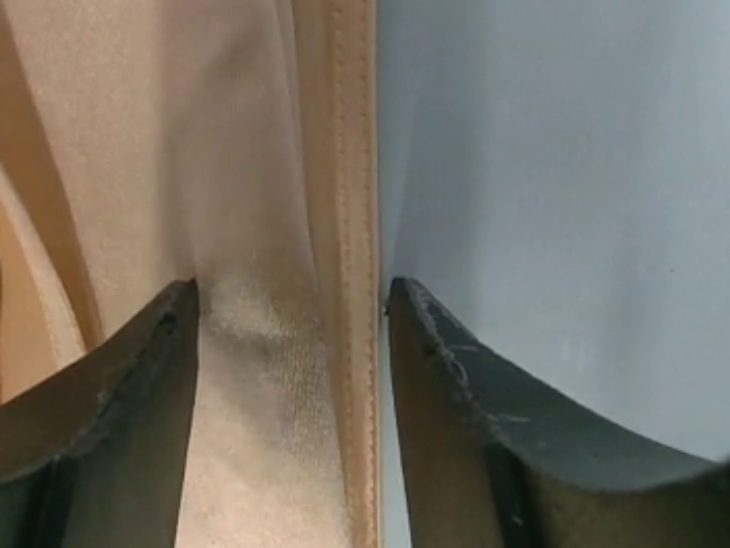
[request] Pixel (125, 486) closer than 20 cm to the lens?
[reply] Yes
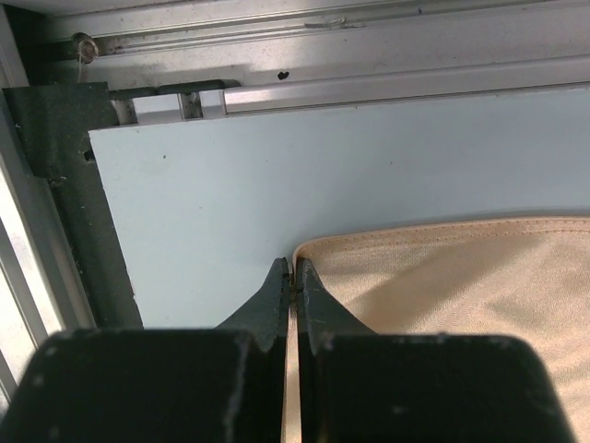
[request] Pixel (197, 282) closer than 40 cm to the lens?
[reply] Yes
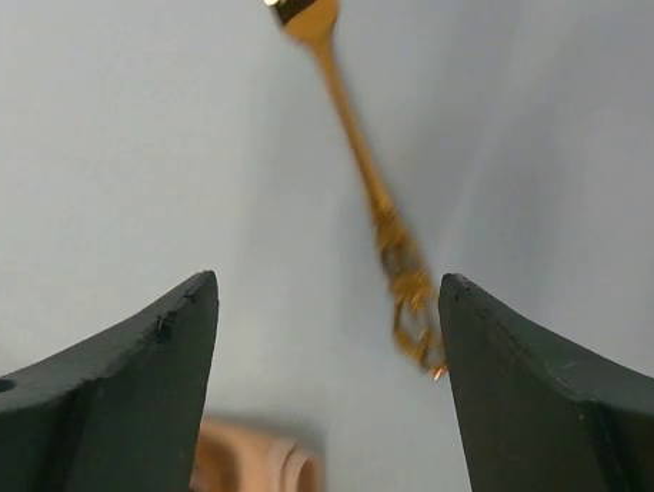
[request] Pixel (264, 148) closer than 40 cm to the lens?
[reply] Yes
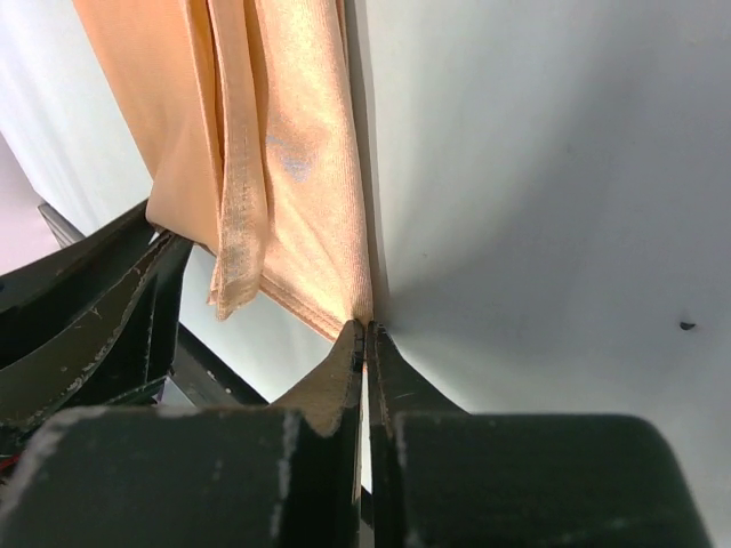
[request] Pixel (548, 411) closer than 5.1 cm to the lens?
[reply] No
